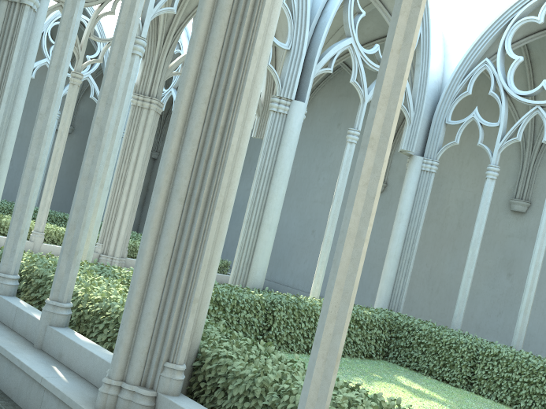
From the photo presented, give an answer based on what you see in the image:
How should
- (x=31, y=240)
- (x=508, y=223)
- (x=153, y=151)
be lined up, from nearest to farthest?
(x=31, y=240) < (x=508, y=223) < (x=153, y=151)

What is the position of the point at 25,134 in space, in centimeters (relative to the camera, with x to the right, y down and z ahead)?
(-916, -260, 2640)

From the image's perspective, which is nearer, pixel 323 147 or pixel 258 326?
pixel 258 326

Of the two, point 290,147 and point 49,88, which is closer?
point 49,88

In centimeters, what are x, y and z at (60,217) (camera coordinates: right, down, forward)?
(-667, 42, 2220)

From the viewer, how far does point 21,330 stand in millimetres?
6668

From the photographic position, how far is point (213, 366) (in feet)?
16.8

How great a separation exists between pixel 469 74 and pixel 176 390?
10792 millimetres

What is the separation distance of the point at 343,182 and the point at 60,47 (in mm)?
6510

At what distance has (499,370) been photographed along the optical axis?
36.4 ft

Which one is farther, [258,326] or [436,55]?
[436,55]

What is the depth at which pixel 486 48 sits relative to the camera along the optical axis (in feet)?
45.2

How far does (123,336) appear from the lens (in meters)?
4.95

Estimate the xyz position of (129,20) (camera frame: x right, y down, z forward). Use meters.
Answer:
(-1.30, -1.67, 6.46)

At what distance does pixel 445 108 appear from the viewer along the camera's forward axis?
1406cm

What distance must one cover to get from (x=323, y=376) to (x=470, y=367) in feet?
27.6

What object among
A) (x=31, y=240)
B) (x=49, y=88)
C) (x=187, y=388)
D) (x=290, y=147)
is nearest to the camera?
(x=187, y=388)

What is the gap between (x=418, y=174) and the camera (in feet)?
46.1

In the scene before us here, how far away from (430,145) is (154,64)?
6057 mm

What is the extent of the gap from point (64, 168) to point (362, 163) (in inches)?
990

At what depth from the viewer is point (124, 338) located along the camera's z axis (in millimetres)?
4943

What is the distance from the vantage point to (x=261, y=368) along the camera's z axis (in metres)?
5.24

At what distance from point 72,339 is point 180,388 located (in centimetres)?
149
